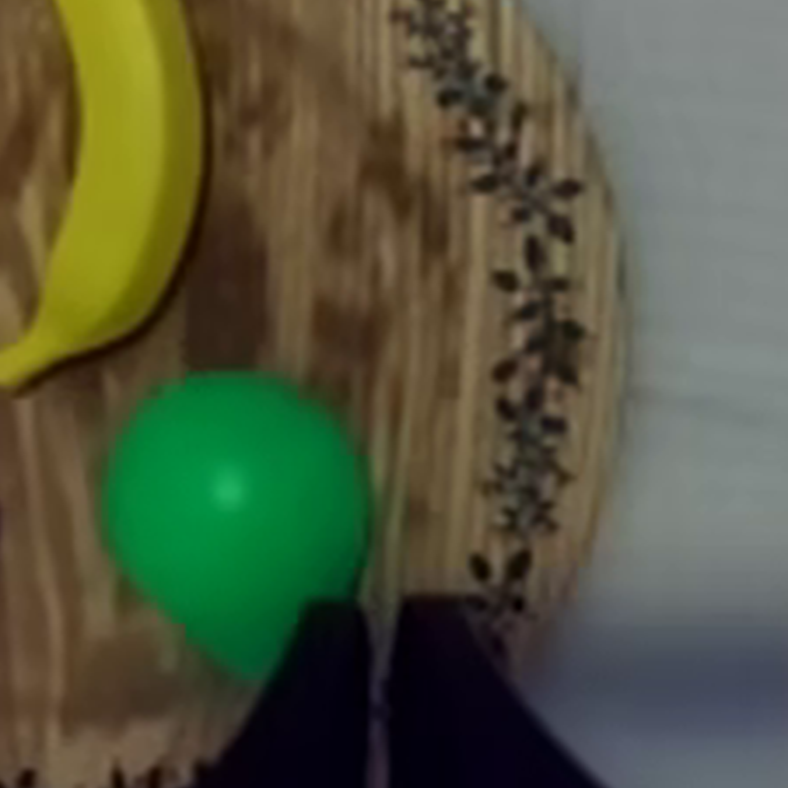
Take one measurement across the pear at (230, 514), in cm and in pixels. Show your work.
Actual span ~ 6.7 cm
Edges: (144, 597), (333, 415)
Span in the image = sqrt((333 - 144)**2 + (597 - 415)**2) = 262 px
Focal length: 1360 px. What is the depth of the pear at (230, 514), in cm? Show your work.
Depth = focal length * actual span / span in the image = 1360 * 6.7 / 262 = 34.8 cm
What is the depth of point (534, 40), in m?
0.369
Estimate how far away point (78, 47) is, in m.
0.366
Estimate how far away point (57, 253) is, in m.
0.374
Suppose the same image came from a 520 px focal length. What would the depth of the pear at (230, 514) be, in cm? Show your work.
Depth = focal length * actual span / span in the image = 520 * 6.7 / 262 = 13.3 cm
